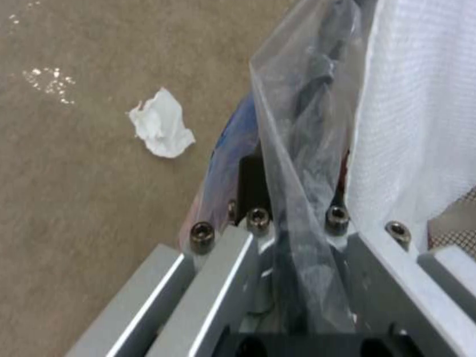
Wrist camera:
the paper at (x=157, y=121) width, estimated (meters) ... 0.079
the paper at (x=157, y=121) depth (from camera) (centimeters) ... 48.2
